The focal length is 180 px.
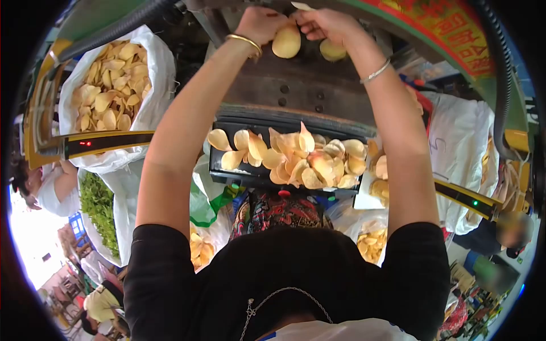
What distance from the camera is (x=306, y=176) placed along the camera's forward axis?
0.511 metres

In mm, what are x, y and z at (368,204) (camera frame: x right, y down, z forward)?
(352, 119, 611)

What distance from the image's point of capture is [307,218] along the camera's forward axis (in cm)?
43.4

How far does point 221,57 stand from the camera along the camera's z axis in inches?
7.46

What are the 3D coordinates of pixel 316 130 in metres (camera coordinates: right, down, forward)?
(0.113, -0.126, 0.489)

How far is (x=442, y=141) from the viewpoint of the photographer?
1.273 ft

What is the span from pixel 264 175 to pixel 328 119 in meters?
0.264

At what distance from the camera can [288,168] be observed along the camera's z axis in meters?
0.507

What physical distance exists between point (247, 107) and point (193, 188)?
0.395 metres

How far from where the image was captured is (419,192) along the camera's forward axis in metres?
0.165

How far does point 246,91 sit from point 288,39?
16.1 centimetres

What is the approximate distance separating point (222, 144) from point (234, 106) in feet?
0.474

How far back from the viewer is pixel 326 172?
48.3 cm

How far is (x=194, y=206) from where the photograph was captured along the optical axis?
0.628 meters

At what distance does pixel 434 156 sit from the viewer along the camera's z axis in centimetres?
43.7

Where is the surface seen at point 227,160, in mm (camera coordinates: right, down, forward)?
(-155, -43, 521)

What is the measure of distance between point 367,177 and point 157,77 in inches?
28.43
